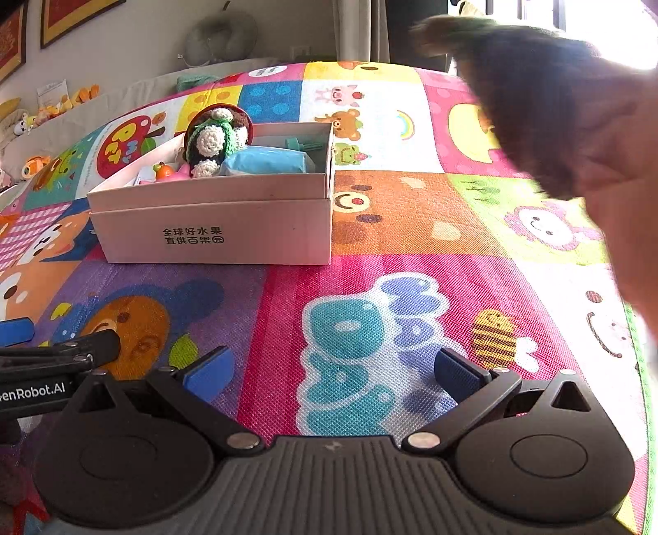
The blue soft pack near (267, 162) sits 21.0 cm from the camera.
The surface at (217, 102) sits 41.1 cm from the camera.
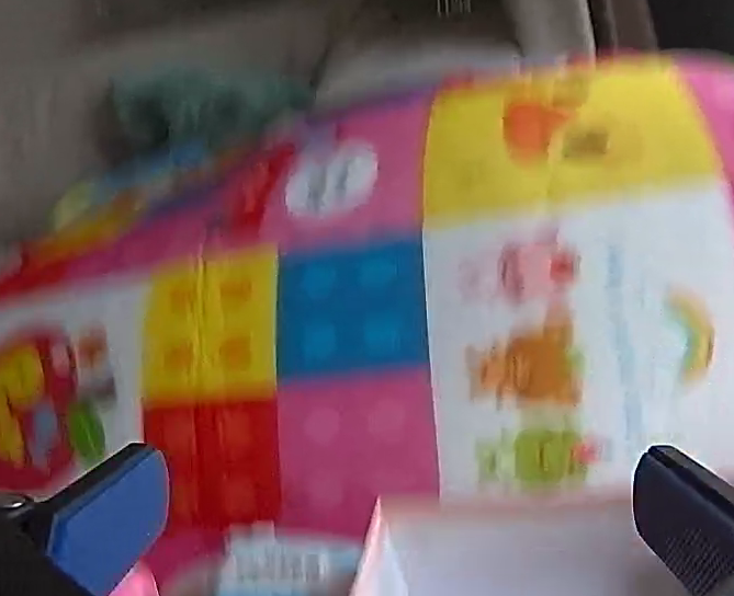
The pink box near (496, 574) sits 38.8 cm from the camera.
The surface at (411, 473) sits 48.3 cm from the camera.
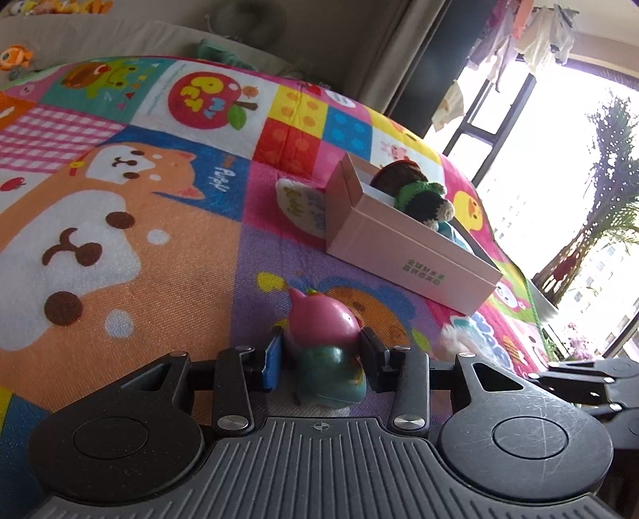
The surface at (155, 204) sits 21.5 cm from the camera.
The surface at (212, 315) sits 16.1 cm from the camera.
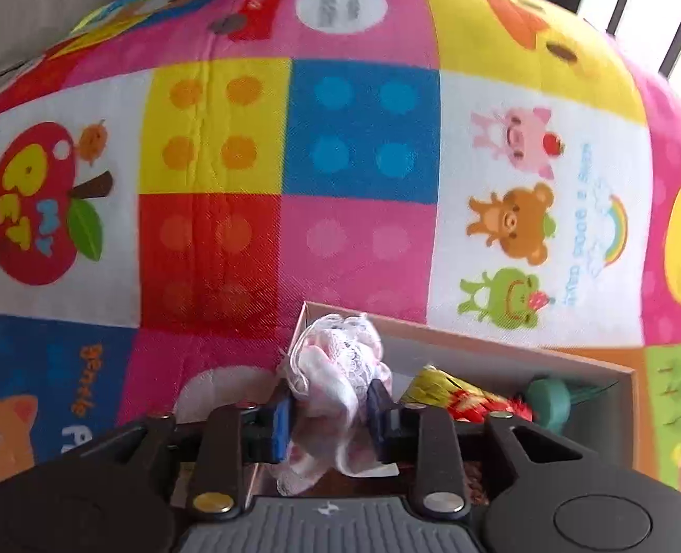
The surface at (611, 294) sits 26.1 cm from the camera.
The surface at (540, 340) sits 25.8 cm from the camera.
